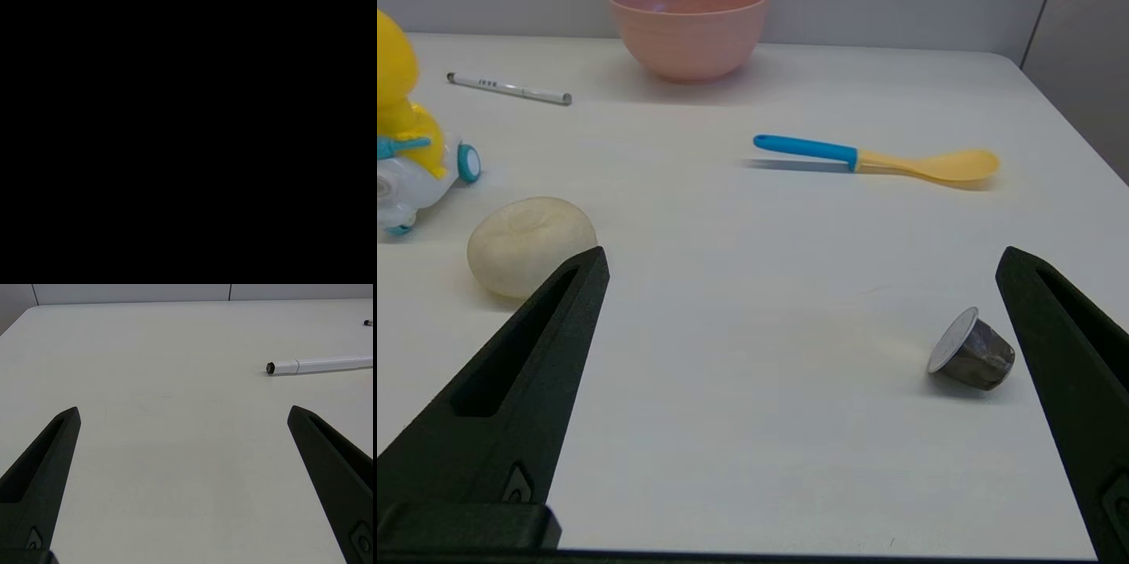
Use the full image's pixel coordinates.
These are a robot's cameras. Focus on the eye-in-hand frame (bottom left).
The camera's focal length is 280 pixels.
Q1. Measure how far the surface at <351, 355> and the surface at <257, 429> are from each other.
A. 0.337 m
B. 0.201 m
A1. B.

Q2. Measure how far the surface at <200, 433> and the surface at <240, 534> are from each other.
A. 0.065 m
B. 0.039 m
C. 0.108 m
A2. C.

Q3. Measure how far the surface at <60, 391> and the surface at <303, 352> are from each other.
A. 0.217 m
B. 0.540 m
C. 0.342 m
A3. C.

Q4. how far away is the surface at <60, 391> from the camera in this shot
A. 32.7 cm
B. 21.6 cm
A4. A.

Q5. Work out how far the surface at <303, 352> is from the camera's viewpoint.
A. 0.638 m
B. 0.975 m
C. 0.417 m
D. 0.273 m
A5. C.

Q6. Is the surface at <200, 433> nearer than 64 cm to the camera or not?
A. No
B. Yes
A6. B.

